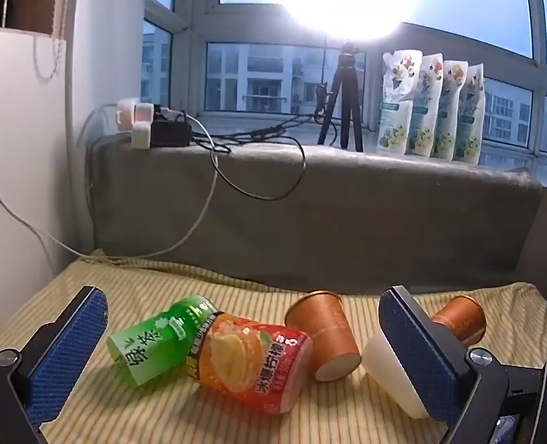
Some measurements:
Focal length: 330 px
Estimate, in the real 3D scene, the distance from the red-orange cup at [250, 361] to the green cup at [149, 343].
99 mm
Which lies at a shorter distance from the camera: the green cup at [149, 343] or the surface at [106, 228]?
The green cup at [149, 343]
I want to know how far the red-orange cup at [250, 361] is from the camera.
255 mm
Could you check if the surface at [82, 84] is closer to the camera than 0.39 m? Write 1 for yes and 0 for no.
0
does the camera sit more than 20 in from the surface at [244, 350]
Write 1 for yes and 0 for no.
0
